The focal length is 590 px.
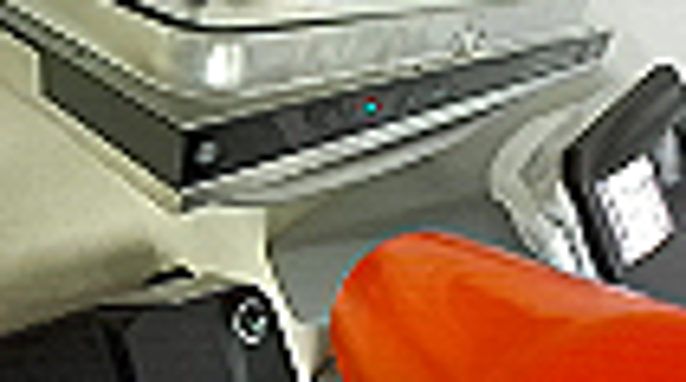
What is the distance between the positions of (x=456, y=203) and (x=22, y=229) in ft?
2.15

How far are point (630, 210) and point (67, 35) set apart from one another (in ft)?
2.19

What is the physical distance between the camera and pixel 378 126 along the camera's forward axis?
411 mm

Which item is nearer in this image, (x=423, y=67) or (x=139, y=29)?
(x=139, y=29)

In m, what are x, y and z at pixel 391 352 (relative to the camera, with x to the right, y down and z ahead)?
(0.011, 0.038, 0.142)

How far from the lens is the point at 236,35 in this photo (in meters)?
0.31

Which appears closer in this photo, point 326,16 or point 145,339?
point 326,16

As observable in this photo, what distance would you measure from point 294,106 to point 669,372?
24.8 cm

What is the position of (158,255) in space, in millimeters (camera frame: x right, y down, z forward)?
(-331, 116, 1021)

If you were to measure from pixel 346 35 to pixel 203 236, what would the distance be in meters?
0.80

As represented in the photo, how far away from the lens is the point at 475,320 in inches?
5.31

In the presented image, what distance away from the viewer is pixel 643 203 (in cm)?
77.1

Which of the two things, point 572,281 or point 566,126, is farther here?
point 566,126

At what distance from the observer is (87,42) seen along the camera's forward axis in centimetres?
34.2

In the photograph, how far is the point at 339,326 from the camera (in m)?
0.17

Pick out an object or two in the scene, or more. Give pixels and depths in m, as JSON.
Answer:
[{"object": "orange bowl", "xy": [533, 346], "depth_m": 0.121}]

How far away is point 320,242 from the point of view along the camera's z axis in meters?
1.09

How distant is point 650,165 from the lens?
79.0cm
